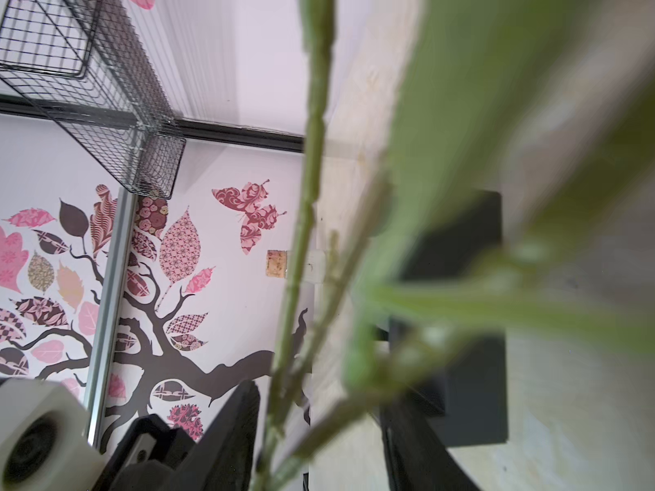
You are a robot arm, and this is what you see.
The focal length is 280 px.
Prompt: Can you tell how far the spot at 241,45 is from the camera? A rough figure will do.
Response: 469 mm.

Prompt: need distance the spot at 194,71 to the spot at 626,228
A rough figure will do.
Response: 651 mm.

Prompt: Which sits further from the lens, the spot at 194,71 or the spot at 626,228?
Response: The spot at 194,71.

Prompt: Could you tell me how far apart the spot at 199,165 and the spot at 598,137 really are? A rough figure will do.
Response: 735 mm.

